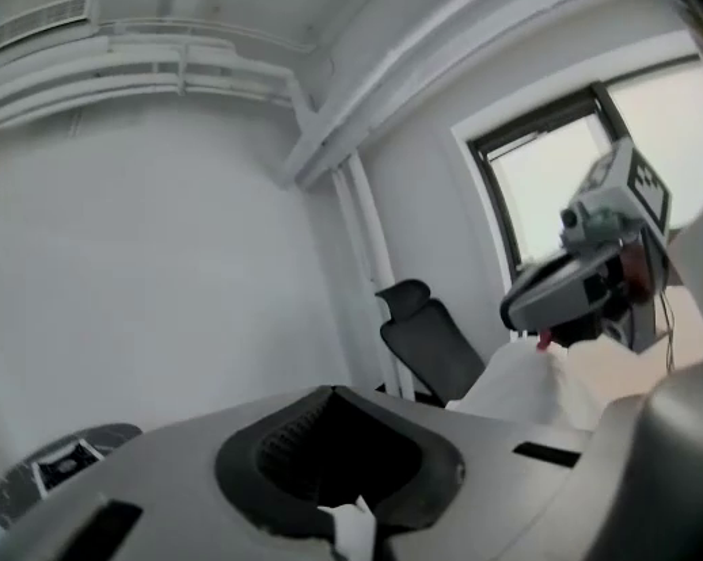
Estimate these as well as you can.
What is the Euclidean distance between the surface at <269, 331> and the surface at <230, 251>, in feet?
2.0 feet
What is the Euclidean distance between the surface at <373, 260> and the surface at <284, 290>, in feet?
2.2 feet
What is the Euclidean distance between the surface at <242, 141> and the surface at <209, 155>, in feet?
1.1 feet
